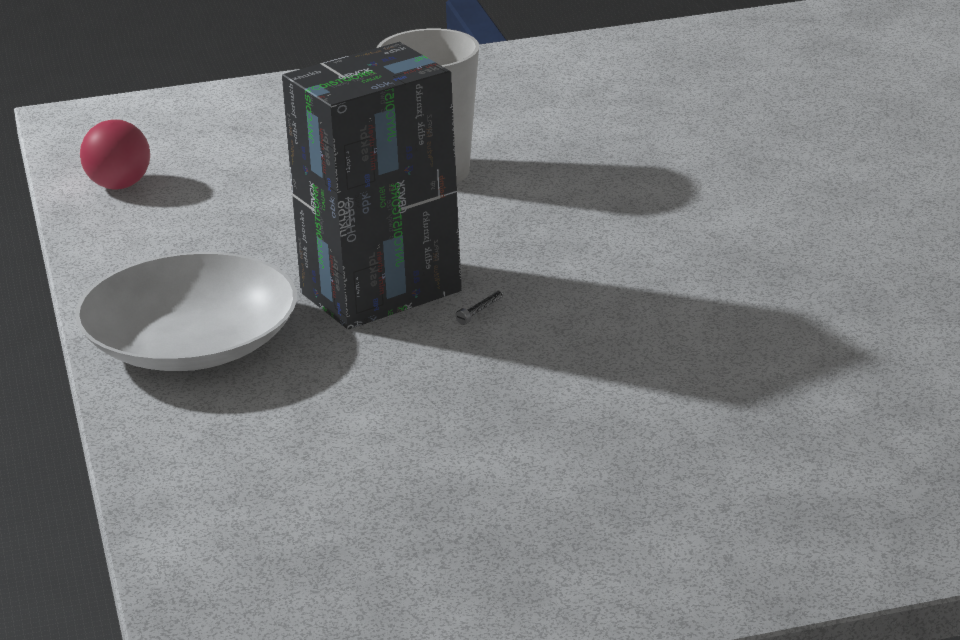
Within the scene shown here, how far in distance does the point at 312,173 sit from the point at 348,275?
0.252 ft

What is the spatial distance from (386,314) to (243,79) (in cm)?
47.3

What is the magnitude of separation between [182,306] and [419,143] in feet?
0.717

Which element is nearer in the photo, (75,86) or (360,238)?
(360,238)

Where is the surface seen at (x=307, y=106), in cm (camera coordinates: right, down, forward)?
(-12.0, -14.9, 160.4)

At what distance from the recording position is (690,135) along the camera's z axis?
1928mm

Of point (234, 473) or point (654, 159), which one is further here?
point (654, 159)

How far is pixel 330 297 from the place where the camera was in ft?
5.469

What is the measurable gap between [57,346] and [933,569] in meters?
1.938

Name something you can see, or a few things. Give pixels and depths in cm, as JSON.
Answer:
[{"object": "bolt", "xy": [467, 313], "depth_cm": 165.4}, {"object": "ball", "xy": [115, 154], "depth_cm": 184.3}]

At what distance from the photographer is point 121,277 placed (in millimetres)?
1683

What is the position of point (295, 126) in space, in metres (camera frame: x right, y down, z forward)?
(-0.131, -0.137, 1.631)

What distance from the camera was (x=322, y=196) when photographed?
5.338ft

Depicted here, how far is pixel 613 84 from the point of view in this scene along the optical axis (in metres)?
2.028

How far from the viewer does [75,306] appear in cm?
170.6

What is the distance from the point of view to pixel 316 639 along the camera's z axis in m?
1.339

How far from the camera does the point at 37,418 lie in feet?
9.691

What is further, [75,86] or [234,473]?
[75,86]
